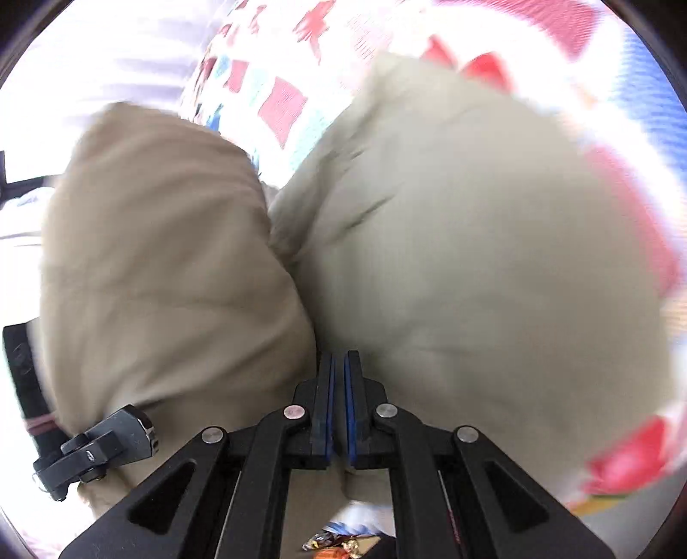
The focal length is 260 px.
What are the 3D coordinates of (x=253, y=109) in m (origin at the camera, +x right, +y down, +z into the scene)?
(-0.155, -0.340, 0.384)

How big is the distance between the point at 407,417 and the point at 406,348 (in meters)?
0.071

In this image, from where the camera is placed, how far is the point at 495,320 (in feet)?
0.375

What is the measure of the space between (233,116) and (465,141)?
1.733 ft

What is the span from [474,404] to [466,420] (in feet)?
0.035

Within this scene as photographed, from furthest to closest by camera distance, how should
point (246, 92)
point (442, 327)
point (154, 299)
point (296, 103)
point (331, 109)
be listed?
point (246, 92) > point (296, 103) > point (331, 109) > point (442, 327) > point (154, 299)

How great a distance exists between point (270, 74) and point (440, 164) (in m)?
0.414

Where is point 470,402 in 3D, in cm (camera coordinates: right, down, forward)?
(7.3, 5.9, 12.3)

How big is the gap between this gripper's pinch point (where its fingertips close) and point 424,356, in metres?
0.048

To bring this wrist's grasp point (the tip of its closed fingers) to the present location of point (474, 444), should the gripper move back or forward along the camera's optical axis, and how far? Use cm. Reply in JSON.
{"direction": "back", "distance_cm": 6.9}

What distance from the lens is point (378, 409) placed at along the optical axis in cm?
8.0

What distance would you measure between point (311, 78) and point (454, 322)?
34.0 cm

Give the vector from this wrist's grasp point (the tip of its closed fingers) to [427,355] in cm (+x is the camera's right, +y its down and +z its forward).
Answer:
(4.8, -0.3, 0.7)

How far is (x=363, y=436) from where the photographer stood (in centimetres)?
7.2

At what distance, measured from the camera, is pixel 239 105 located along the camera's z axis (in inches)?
16.63

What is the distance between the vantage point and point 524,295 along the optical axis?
4.13 inches

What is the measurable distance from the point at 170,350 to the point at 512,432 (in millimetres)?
171

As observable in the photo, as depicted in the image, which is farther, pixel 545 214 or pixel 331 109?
pixel 331 109

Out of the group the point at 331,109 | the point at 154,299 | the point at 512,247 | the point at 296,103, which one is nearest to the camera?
the point at 154,299

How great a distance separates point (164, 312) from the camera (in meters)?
0.082

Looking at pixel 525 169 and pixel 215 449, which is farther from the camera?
pixel 525 169

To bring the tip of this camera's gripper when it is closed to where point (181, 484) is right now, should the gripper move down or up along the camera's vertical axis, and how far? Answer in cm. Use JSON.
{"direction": "down", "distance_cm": 1.8}

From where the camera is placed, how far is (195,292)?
9.2 cm

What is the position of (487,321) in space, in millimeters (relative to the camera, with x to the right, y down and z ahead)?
(75, 14, 117)

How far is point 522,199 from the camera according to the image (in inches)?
3.96

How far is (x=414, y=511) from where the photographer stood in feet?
0.133

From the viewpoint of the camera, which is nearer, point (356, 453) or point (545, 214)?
point (356, 453)
